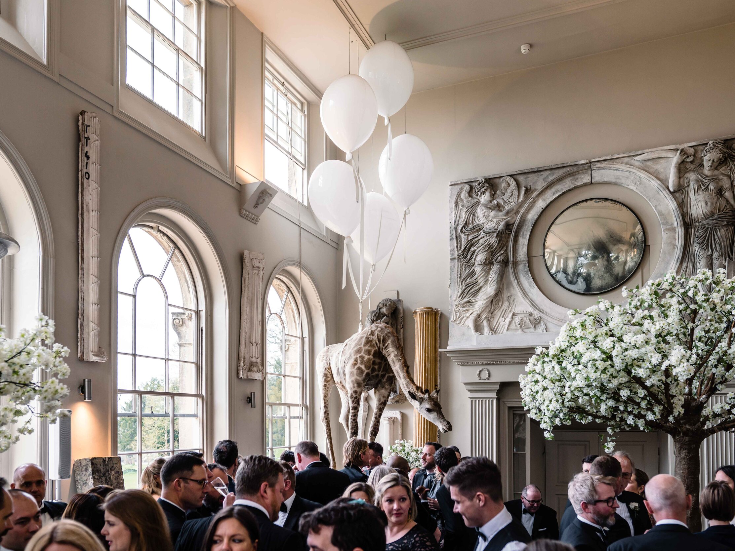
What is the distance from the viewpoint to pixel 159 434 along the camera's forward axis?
816 cm

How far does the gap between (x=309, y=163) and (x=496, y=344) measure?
438 cm

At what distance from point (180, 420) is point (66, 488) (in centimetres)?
236

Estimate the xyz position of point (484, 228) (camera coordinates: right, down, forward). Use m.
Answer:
(1.81, -0.73, 11.23)

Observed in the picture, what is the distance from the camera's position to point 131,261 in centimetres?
793

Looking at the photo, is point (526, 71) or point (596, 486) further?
point (526, 71)

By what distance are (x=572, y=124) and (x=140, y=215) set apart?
22.1ft

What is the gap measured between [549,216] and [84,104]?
22.5 feet

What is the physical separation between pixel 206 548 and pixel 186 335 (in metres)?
6.55

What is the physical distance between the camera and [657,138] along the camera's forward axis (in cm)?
1054

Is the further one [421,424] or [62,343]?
[421,424]

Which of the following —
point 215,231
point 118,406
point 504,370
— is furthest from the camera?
point 504,370

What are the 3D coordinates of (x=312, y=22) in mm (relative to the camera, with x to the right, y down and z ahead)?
(-790, -3619, 10388)

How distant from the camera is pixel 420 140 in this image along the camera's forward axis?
8.42 meters

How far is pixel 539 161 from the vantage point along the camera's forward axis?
11.2 m

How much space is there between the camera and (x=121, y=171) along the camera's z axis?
7.31 meters

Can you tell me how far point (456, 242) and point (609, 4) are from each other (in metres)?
4.00

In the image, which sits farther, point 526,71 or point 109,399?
point 526,71

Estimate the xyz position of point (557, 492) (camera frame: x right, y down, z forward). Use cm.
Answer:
(289, 330, 1106)

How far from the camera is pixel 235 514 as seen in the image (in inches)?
99.5

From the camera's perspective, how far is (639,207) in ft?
34.3

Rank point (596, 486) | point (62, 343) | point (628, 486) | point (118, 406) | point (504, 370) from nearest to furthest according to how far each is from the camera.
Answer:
point (596, 486) < point (628, 486) < point (62, 343) < point (118, 406) < point (504, 370)

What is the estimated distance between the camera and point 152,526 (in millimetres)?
2574
